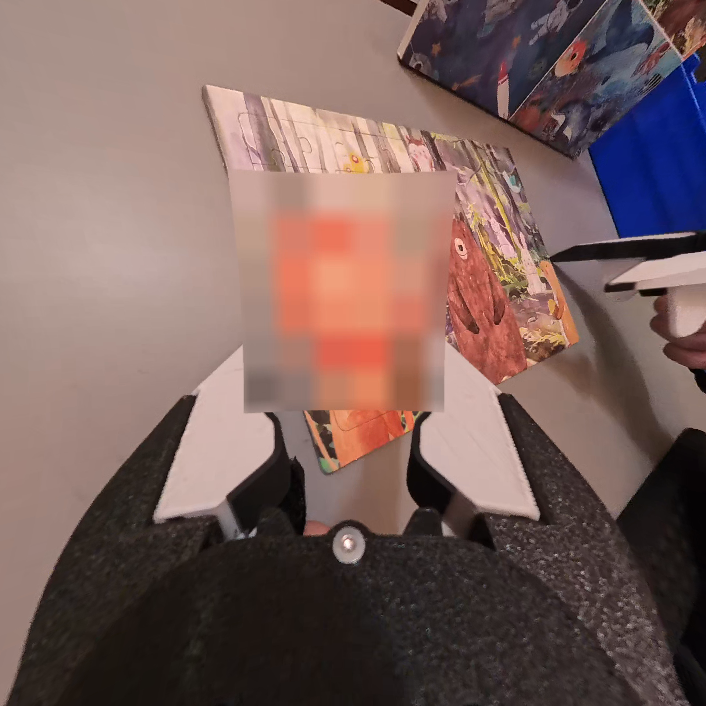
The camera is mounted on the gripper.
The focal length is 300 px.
Looking through the camera, the illustrated box near (534,65) is about 11 inches away.
Measured in 3D, the distance from the illustrated box near (534,65) to the point at (572,299) is 9 inches.
Of the point at (356,94) and the point at (265,161), the one sitting further away is the point at (356,94).
The scene depth at the point at (572,299) is 12 inches.
The point at (106,452) appears at a camera distance of 4 inches.
